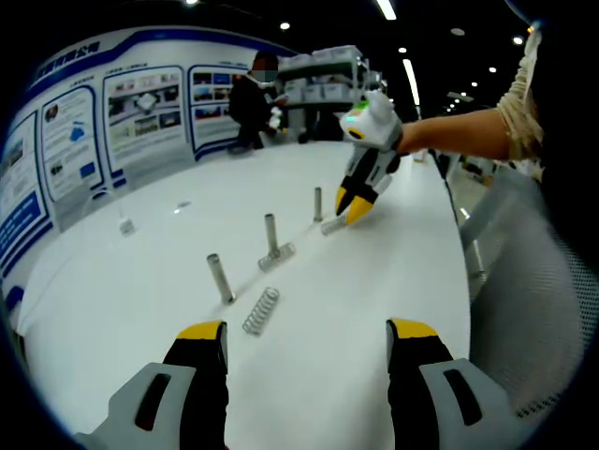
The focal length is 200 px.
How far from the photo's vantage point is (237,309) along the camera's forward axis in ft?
0.600

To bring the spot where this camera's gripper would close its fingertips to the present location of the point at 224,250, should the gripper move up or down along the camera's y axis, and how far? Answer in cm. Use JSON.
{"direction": "up", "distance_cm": 2.8}

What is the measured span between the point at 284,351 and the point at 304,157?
2.935ft

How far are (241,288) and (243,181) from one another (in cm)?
44.4

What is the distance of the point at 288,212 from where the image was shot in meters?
0.373

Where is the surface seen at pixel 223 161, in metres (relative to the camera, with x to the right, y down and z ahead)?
(-0.433, -0.370, 0.971)

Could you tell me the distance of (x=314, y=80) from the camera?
2.215 meters

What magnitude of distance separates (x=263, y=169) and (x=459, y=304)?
717 mm

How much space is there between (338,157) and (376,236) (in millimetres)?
713

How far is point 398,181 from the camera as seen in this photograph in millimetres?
554

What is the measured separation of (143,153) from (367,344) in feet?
7.351

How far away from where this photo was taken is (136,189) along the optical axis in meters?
0.693

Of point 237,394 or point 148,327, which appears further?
point 148,327

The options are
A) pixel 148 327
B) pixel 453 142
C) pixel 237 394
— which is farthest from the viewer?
pixel 453 142

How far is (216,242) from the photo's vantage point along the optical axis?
0.291 meters

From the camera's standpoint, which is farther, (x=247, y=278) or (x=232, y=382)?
(x=247, y=278)

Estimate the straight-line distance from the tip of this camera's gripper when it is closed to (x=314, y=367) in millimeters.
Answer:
54

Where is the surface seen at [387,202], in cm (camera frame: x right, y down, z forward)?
(18.5, -6.0, 40.7)

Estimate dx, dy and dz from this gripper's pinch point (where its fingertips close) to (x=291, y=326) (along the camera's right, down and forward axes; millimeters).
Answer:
(-14, 30, 52)

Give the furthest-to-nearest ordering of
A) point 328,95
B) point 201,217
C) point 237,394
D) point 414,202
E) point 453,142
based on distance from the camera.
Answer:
point 328,95
point 414,202
point 201,217
point 453,142
point 237,394

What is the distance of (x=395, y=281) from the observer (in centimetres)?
20.9

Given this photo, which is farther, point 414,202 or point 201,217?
point 414,202

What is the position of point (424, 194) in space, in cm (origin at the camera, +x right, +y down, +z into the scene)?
(33.2, -9.7, 46.5)

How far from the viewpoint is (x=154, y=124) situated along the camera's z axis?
4.517 feet

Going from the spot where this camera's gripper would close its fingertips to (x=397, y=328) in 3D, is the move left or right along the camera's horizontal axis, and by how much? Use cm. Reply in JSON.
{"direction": "right", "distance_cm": 4.7}

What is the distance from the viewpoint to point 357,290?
0.665ft

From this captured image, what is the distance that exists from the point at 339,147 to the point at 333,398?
51.91 inches
